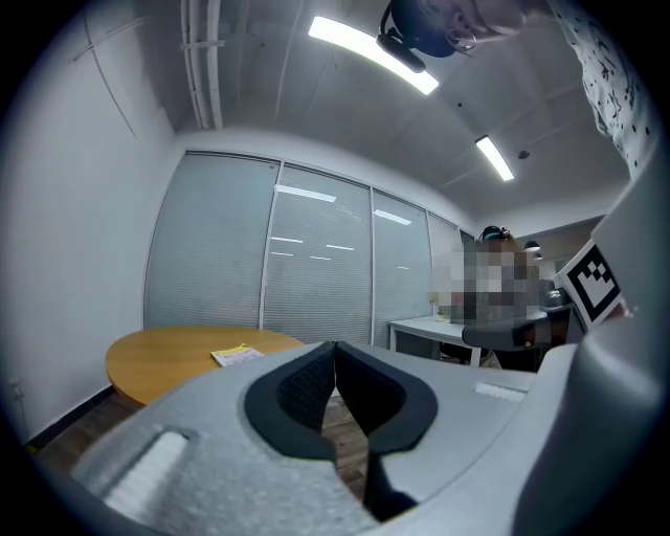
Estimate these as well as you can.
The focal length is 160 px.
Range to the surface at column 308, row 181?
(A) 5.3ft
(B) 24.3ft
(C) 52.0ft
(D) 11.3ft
A
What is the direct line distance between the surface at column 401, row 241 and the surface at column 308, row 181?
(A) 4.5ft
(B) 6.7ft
A
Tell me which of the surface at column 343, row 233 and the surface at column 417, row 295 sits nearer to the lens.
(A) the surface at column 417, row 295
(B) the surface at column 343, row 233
B
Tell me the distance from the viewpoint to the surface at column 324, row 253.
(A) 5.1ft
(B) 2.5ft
A
